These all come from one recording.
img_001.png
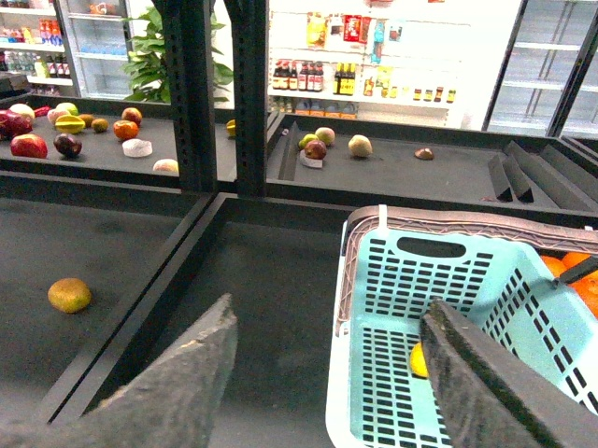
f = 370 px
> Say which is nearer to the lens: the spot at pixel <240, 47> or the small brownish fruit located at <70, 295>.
small brownish fruit located at <70, 295>
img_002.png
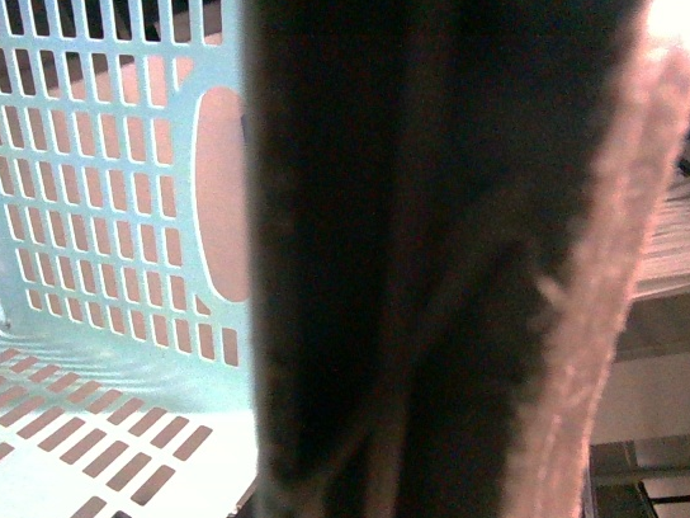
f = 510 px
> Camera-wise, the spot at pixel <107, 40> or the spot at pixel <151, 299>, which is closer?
spot at pixel <107, 40>
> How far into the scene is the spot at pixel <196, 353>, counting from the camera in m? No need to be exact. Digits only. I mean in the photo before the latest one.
0.08
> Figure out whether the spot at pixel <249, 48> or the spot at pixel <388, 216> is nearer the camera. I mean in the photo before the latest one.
spot at pixel <388, 216>
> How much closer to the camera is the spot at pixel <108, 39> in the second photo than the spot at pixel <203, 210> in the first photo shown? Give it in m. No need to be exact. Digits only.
0.63
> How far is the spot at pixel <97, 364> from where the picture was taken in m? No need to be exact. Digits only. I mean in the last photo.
0.31
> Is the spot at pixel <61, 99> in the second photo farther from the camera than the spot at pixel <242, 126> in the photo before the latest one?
no
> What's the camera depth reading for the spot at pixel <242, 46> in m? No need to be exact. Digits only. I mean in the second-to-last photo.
0.78
